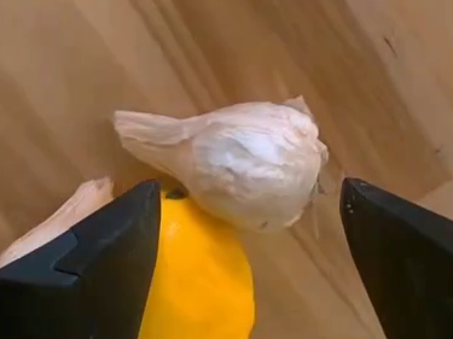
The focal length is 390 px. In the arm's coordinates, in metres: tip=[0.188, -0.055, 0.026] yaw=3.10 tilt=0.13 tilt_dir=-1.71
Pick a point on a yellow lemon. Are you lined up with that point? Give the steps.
Yellow lemon: pixel (195, 272)
Going straight down, the gripper lands at: (259, 195)
Gap right in the image ≈ -0.018 m
Gap up in the image ≈ -0.025 m
Image right, in the arm's axes = (cos(yaw), sin(yaw)) = (cos(3.10), sin(3.10)) = (-0.999, 0.042)
Image up, in the arm's axes = (-sin(yaw), cos(yaw)) = (-0.042, -0.999)
Move = gap right · image right + gap up · image up = -0.018 · (-0.999, 0.042) + (-0.025) · (-0.042, -0.999) = (0.019, 0.024) m
New position = tip + move = (0.188, -0.055) + (0.019, 0.024) = (0.207, -0.031) m
Length of the move = √(0.019² + 0.024²) = 0.031 m
Lined up (within 0.02 m)? 0.031 ≥ 0.02, so no
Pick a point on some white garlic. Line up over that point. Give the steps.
White garlic: pixel (236, 162)
Going straight down, the gripper lands at: (259, 195)
Gap right in the image ≈ -0.006 m
Gap up in the image ≈ 0.009 m
Image right, in the arm's axes = (cos(yaw), sin(yaw)) = (cos(3.10), sin(3.10)) = (-0.999, 0.042)
Image up, in the arm's axes = (-sin(yaw), cos(yaw)) = (-0.042, -0.999)
Move = gap right · image right + gap up · image up = -0.006 · (-0.999, 0.042) + 0.009 · (-0.042, -0.999) = (0.006, -0.009) m
New position = tip + move = (0.188, -0.055) + (0.006, -0.009) = (0.194, -0.064) m
Length of the move = √(0.006² + (-0.009)²) = 0.011 m
Lined up before the move (within 0.02 m)? 0.011 < 0.02, so yes
